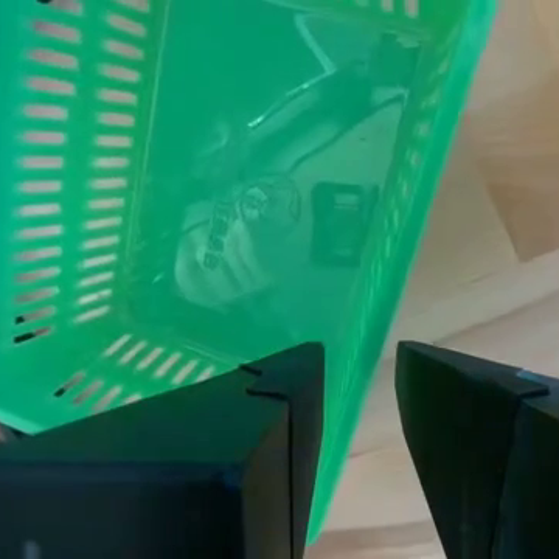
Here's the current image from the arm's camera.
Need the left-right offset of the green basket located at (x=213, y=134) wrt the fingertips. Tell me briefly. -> About 4.2 cm to the left.
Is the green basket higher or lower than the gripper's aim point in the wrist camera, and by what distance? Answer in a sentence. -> That's 4.6 cm up, gripper frame.
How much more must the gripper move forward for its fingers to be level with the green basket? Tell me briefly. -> Looks like 6.9 cm.
